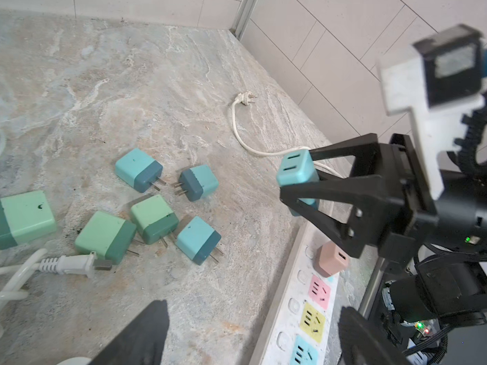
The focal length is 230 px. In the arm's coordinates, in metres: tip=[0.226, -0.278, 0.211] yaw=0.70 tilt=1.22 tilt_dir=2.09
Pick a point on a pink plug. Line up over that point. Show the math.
Pink plug: pixel (332, 258)
Spot straight below the gripper: (159, 362)
Offset right in the image ≈ 0.196 m
Offset up in the image ≈ 0.108 m
Image right, in the arm's axes = (cos(yaw), sin(yaw)) = (cos(0.70), sin(0.70)) = (0.765, 0.644)
Image up, in the arm's axes = (-sin(yaw), cos(yaw)) = (-0.644, 0.765)
Move = offset right × image right + offset up × image up = 0.196 × (0.765, 0.644) + 0.108 × (-0.644, 0.765) = (0.080, 0.209) m
New position = tip + move = (0.226, -0.278) + (0.080, 0.209) = (0.306, -0.069) m
Distance to move = √(0.080² + 0.209²) = 0.224 m
Already lined up (within 0.02 m)? 0.224 ≥ 0.02, so no
